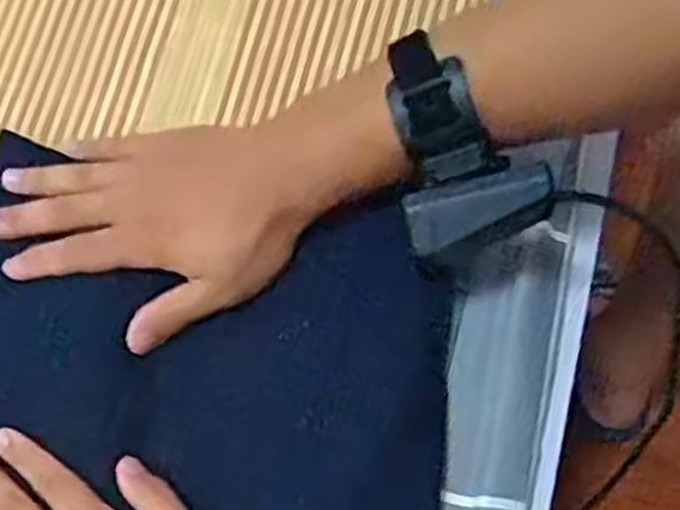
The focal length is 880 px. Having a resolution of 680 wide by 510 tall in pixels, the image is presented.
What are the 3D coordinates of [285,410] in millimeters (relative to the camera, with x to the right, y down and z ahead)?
(-29, 83, 462)

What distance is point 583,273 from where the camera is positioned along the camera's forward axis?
522 mm

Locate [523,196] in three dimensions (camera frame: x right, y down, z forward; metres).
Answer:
(0.084, -0.026, 0.415)

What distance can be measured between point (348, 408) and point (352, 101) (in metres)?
0.159

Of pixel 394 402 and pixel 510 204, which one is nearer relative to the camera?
pixel 510 204

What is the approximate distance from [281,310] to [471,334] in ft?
0.343

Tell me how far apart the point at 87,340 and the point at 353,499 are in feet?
0.534

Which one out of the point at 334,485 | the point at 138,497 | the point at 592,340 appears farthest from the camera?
the point at 592,340

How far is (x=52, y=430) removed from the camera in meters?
0.439

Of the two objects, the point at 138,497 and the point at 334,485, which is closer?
the point at 138,497

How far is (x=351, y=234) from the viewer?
46.3 centimetres

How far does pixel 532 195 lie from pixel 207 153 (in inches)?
6.43

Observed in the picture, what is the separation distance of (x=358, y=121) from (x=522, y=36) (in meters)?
0.083

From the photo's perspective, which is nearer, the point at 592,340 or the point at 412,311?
the point at 412,311

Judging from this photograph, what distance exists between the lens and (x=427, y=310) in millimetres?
477

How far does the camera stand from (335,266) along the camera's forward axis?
1.527 feet

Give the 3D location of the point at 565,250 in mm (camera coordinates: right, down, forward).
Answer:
(129, -1, 518)

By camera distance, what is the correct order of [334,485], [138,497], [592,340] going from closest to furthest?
[138,497]
[334,485]
[592,340]

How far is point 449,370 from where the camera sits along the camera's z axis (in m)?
0.478

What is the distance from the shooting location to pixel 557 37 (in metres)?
0.407

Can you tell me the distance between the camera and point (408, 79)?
1.360 feet

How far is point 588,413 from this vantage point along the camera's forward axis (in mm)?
883

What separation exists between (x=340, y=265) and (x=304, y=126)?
0.248 feet
